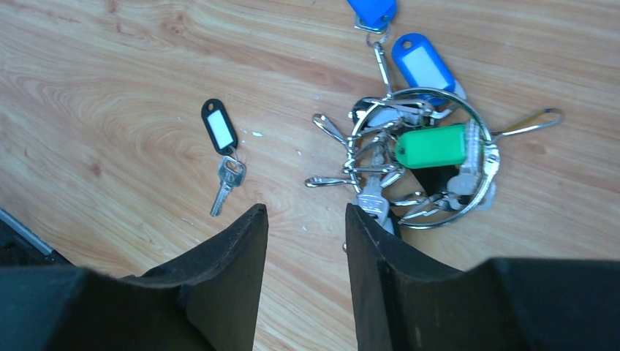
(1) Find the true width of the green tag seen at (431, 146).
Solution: 22 millimeters.
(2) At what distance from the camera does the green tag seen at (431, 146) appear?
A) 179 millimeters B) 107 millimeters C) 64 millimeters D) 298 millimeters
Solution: A) 179 millimeters
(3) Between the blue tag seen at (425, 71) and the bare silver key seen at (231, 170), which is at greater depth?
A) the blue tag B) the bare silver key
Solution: B) the bare silver key
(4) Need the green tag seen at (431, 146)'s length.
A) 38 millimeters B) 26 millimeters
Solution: A) 38 millimeters
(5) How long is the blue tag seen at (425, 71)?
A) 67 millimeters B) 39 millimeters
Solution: B) 39 millimeters
